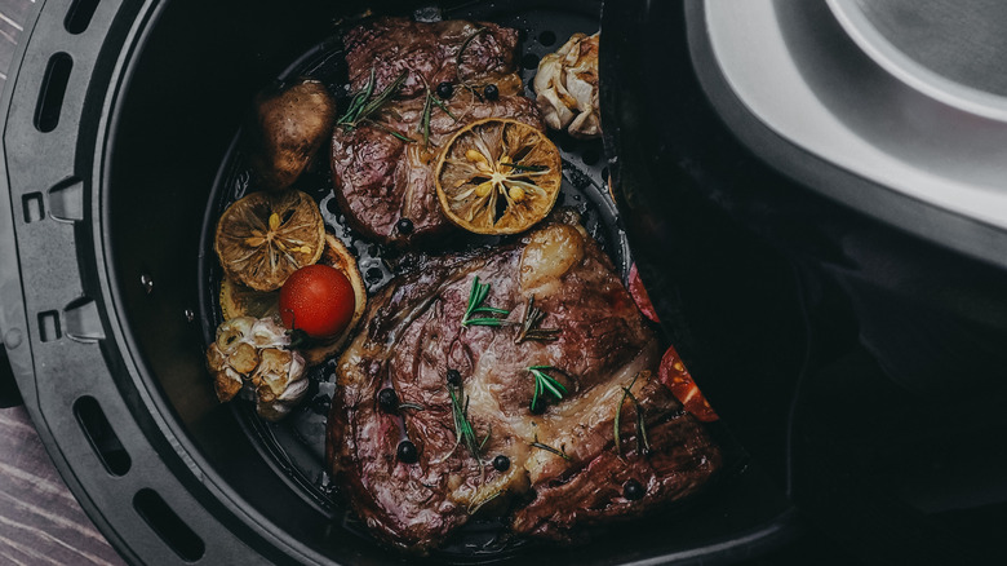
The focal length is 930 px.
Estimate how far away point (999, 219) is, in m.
0.211
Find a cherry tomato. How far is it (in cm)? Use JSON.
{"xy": [318, 301], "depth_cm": 38.3}
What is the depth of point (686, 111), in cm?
23.0
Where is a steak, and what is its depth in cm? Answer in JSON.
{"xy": [505, 397], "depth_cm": 37.6}
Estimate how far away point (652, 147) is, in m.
0.238
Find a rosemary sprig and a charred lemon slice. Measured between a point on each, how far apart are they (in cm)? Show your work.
Rosemary sprig: pixel (464, 423), depth ≈ 36.8 cm
Charred lemon slice: pixel (271, 300), depth ≈ 41.1 cm
Gap in the image plane ≈ 9.9 cm
Depth gap = 41.1 − 36.8 = 4.3 cm
Distance = √(gap in the image plane² + depth gap²) = √(9.9² + 4.3²) = 10.8 cm
